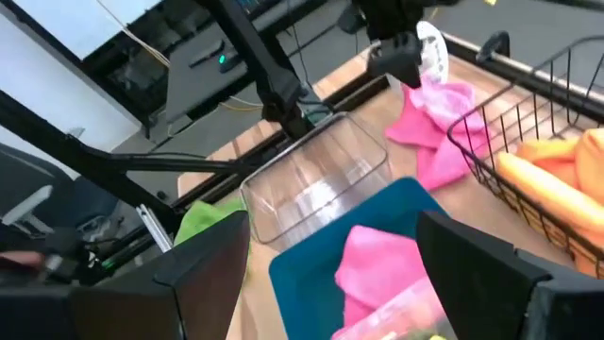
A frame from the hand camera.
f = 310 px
How far is the blue tub at (x=311, y=264) from where the picture was taken?
A) 37.1 inches B) 19.5 inches C) 70.7 inches D) 134.7 inches
=> B)
Between the surface at (x=347, y=294) and the surface at (x=59, y=15), which is at greater depth?
A) the surface at (x=347, y=294) B) the surface at (x=59, y=15)
=> B)
Which is nearer to the camera, would you say: the surface at (x=352, y=305) or the surface at (x=164, y=151)?
A) the surface at (x=352, y=305) B) the surface at (x=164, y=151)
=> A)
Estimate how far from the lens the surface at (x=281, y=282) is.
A) 8.3 inches B) 18.1 inches
=> B)
Next, the distance between the blue tub at (x=311, y=264) and the surface at (x=347, y=294).
A) 2.6 inches B) 5.3 inches C) 3.7 inches
=> C)
The surface at (x=38, y=101) vs the surface at (x=310, y=227): is the first one farther from the camera?
A) Yes B) No
=> A)
